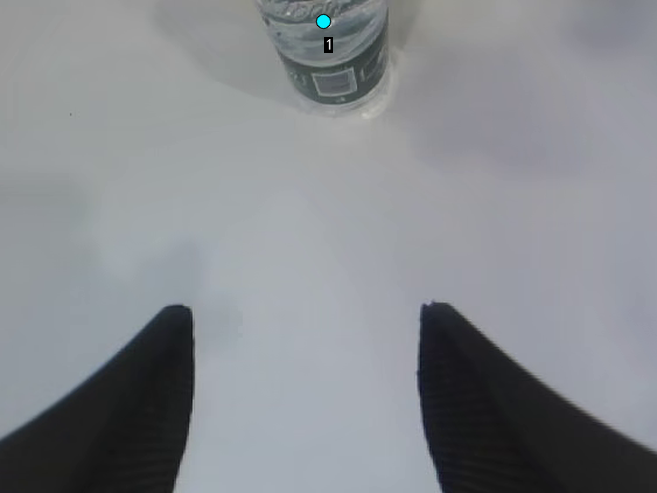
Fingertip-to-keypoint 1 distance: 0.160m.
